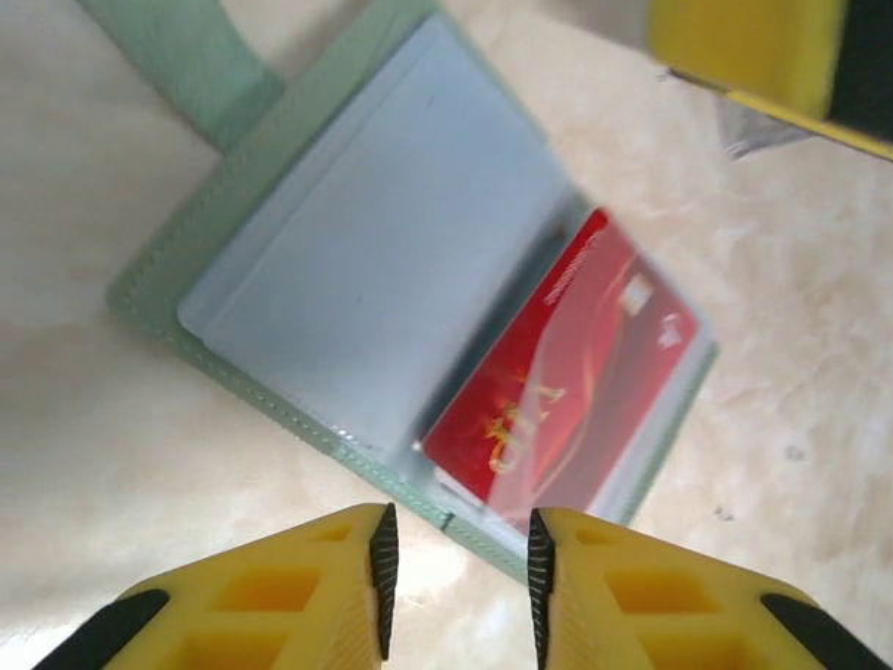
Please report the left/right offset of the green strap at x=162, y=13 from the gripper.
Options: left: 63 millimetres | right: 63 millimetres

left: 63 millimetres

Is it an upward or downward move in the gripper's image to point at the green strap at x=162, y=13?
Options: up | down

up

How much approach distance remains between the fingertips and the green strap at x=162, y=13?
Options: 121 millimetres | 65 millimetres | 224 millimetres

65 millimetres

